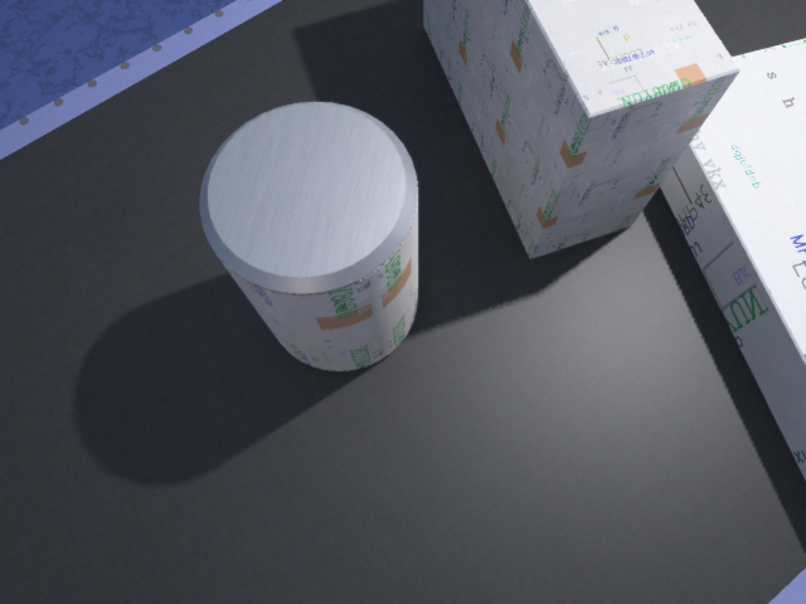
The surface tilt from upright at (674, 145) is 0°.
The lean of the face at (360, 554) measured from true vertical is 90°.
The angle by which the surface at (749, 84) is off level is 0°.
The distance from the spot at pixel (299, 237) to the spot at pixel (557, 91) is 10.7 centimetres.
